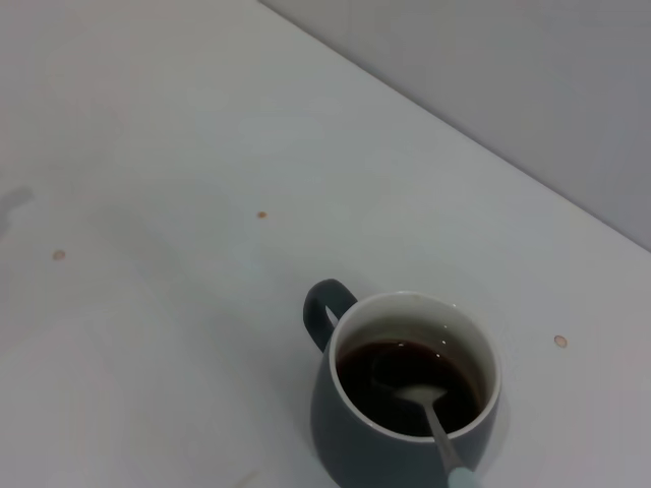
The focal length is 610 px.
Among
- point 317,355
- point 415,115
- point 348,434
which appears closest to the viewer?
point 348,434

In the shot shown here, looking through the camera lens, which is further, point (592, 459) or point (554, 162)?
point (554, 162)

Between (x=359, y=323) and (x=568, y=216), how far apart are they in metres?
0.224

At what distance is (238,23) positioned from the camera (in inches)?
23.92

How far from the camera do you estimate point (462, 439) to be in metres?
0.267

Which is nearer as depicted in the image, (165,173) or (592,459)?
(592,459)

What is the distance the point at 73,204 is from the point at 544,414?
1.125 feet

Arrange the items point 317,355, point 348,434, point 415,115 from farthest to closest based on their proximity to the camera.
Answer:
1. point 415,115
2. point 317,355
3. point 348,434

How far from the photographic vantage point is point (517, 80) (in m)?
0.450

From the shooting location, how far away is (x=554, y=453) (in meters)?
0.346

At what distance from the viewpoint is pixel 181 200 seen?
0.452 meters

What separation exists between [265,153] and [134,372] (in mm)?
205

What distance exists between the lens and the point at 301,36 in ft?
1.966

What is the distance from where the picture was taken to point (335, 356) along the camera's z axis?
1.011ft

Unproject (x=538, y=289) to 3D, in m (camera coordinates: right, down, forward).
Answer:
(0.139, 0.030, 0.419)

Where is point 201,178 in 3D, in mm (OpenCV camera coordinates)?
(-99, -51, 468)

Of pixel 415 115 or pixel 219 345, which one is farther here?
pixel 415 115

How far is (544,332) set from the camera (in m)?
0.397

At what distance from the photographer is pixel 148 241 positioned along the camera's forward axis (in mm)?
425

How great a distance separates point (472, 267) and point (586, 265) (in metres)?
0.081

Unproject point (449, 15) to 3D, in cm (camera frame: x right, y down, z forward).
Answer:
(8.7, -17.2, 46.4)

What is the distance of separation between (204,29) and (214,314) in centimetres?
33.0

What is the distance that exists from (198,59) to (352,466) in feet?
1.340
